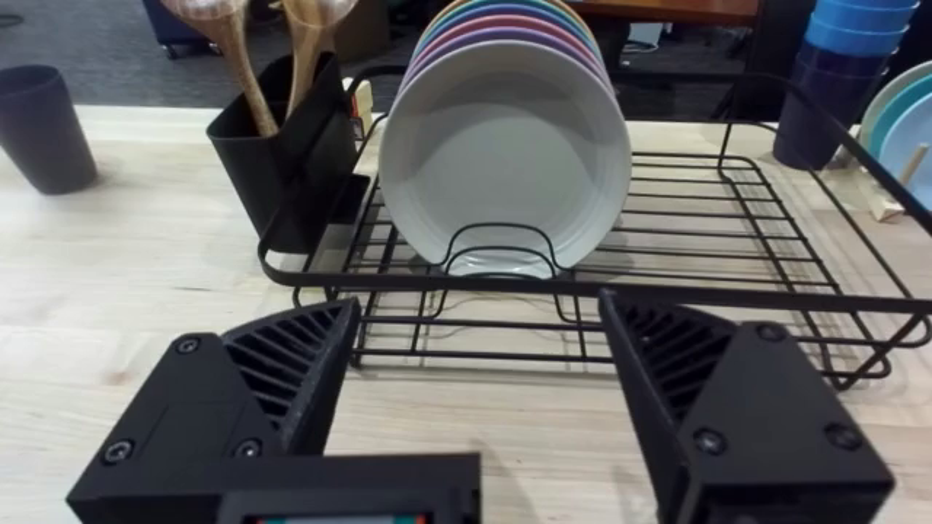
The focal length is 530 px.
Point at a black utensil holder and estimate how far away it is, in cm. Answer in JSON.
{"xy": [289, 168], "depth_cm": 35.5}
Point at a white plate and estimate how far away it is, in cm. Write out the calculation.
Location: (506, 152)
Edge pixels: (380, 154), (629, 162)
Size in the image = sqrt((629 - 380)**2 + (162 - 154)**2) = 249 px
True size ~ 17.3 cm
Depth = focal length * true size / size in the image = 530 * 17.3 / 249 = 36.8 cm
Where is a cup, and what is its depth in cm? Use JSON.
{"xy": [44, 143], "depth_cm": 48.0}
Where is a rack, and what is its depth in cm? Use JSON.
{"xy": [717, 245], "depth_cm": 45.7}
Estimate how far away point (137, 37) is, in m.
3.065
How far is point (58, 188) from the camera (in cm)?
51.2
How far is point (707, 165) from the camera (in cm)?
56.0
